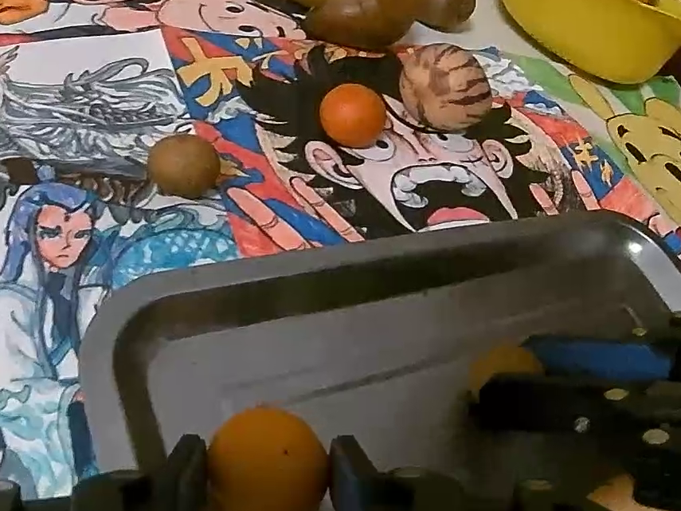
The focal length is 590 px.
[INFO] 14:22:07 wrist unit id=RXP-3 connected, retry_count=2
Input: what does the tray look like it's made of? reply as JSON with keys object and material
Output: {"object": "tray", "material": "metal"}
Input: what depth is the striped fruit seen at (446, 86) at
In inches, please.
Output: 11.5
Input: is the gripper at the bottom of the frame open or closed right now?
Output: closed around a round object
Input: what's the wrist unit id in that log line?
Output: The wrist unit id is RXP-3.
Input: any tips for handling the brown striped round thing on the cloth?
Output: grip gently, it could roll
